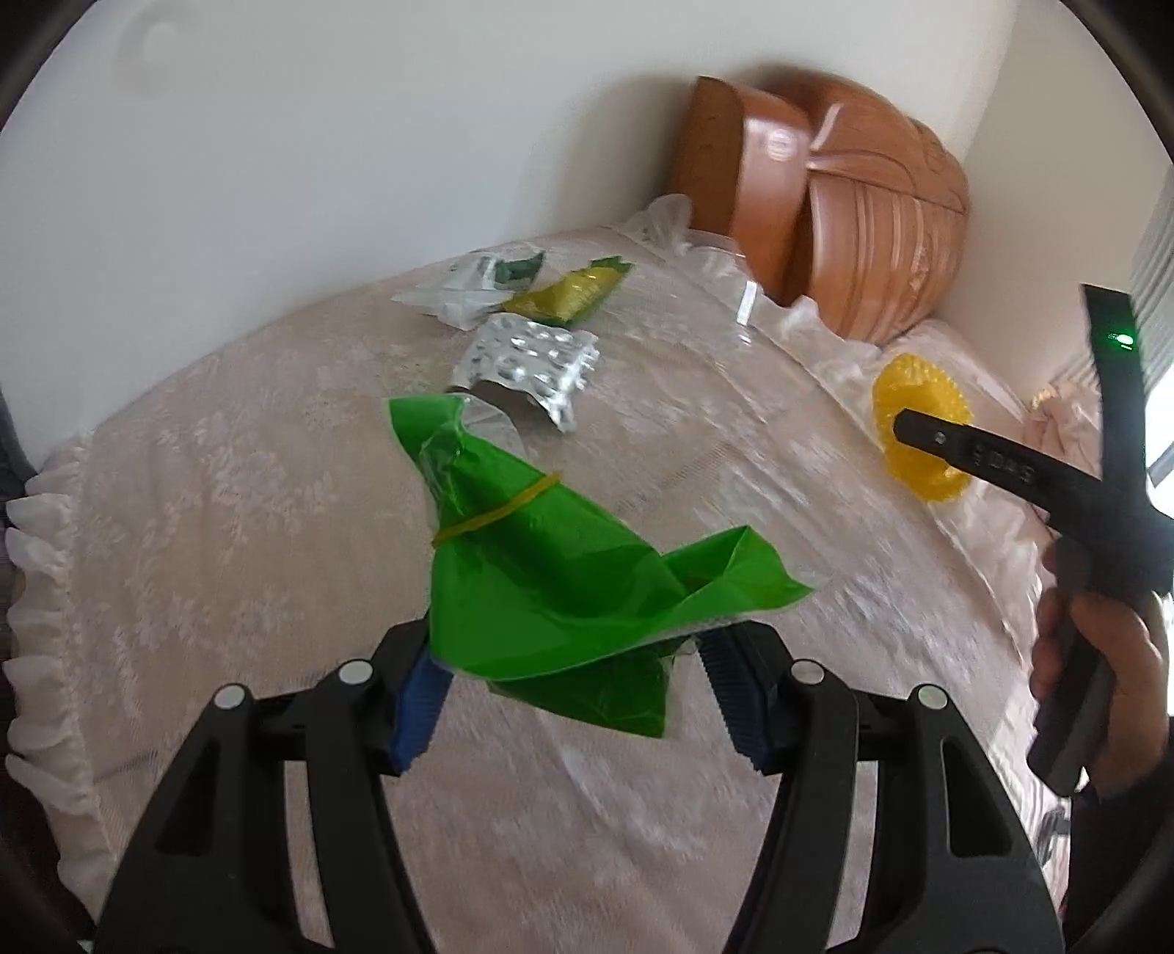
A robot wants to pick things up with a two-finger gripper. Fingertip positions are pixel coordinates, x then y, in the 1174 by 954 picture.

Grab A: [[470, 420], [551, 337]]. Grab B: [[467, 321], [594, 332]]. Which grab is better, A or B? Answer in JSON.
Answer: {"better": "A", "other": "slips"}

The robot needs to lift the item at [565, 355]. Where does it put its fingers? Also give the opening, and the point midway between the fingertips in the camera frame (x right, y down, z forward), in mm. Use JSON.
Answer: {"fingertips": [[463, 347], [579, 411]], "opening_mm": 90, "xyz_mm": [-37, -62, 268]}

